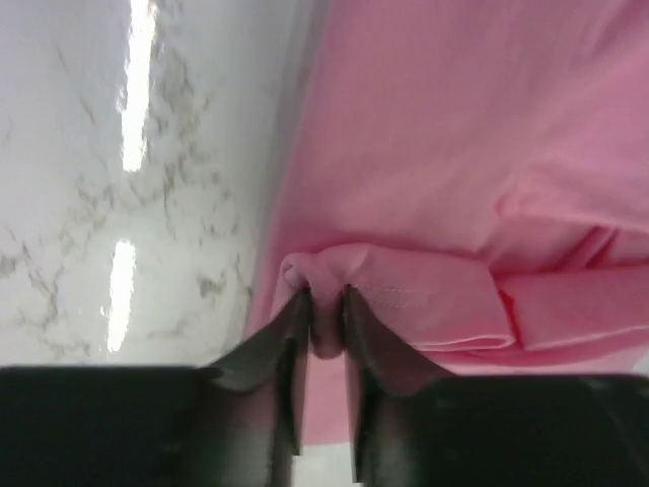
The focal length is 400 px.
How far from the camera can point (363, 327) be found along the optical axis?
10.1 cm

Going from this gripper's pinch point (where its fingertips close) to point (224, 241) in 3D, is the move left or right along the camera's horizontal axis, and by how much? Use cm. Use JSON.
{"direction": "left", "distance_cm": 3.9}

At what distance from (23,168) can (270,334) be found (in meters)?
0.096

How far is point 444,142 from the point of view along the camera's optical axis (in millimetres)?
136

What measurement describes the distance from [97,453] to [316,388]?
0.192 m

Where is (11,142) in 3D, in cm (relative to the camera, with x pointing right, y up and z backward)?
(-9.4, 3.0, -11.6)

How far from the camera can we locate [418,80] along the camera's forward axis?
122mm

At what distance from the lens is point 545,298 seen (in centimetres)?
17.7

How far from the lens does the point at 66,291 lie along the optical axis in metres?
0.157

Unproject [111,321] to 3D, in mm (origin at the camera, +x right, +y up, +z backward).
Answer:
(-96, -33, -172)

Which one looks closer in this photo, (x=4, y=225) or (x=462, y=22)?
(x=462, y=22)

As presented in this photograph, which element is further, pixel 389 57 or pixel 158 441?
pixel 389 57

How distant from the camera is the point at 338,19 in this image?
0.358ft

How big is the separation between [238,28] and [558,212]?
132 mm

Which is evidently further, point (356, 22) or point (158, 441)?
point (356, 22)

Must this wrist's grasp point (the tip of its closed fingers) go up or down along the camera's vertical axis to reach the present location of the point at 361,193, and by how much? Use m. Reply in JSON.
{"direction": "up", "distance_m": 0.038}

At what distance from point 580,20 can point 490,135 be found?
3.9cm

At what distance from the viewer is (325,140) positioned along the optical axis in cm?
13.1

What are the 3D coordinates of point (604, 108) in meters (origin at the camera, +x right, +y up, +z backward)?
(0.091, 0.046, -0.130)

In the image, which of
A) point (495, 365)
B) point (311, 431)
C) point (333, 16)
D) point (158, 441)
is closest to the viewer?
point (158, 441)

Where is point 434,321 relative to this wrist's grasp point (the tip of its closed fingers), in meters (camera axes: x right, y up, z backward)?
(0.043, -0.012, -0.010)

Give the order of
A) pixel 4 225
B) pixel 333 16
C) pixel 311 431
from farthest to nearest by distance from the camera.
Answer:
pixel 311 431 > pixel 4 225 > pixel 333 16

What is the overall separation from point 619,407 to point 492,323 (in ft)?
0.457

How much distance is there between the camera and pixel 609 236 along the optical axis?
17.6cm

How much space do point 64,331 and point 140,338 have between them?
3.1 cm

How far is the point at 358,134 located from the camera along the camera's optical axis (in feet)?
0.430

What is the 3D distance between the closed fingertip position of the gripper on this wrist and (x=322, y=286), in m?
0.006
